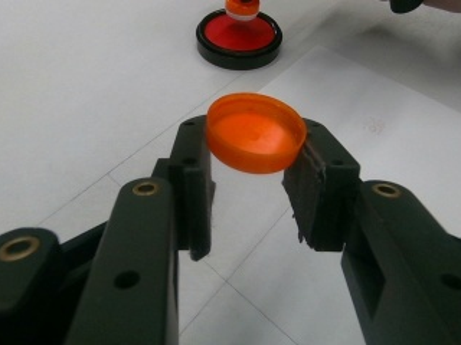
- Using the usual image convention with the origin at the top-left corner, which has a greater row index: the disc or the orange round cap @ (255,132)?
Options: the orange round cap | the disc
- the orange round cap
- Would the orange round cap @ (255,132) take up less of the picture if it were relocated to the disc's position?
Options: yes | no
- yes
